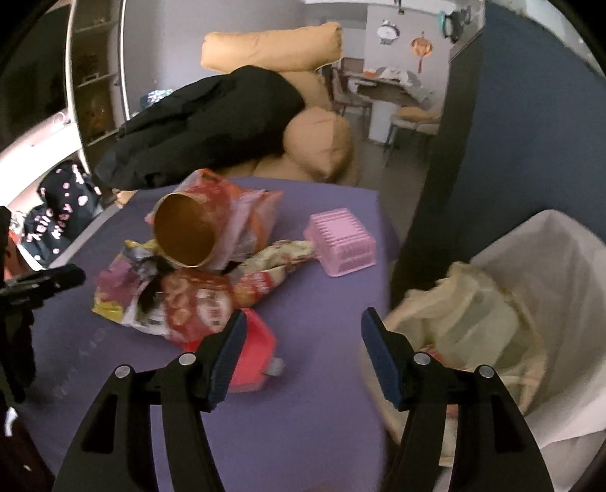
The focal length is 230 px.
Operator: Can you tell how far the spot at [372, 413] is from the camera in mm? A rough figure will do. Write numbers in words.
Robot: one hundred thirty-nine millimetres
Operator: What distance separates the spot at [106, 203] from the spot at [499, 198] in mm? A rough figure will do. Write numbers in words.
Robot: two thousand one hundred six millimetres
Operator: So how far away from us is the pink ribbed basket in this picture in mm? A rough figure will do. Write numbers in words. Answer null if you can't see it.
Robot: two hundred forty-four millimetres
